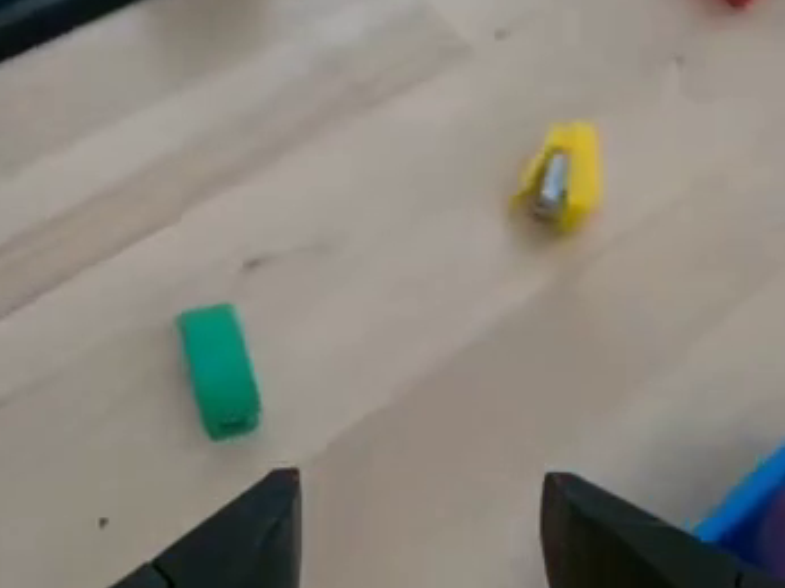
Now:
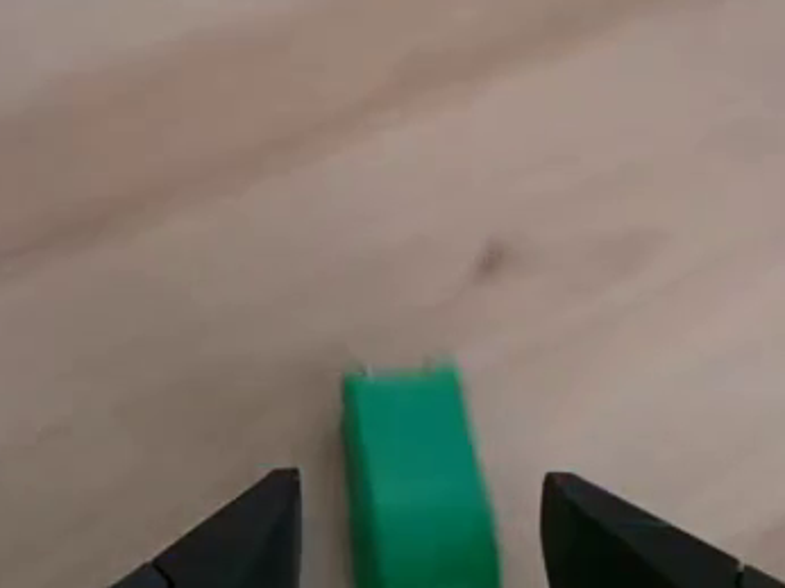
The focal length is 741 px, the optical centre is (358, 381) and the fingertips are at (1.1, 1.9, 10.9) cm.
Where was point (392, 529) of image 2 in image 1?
[206, 394]
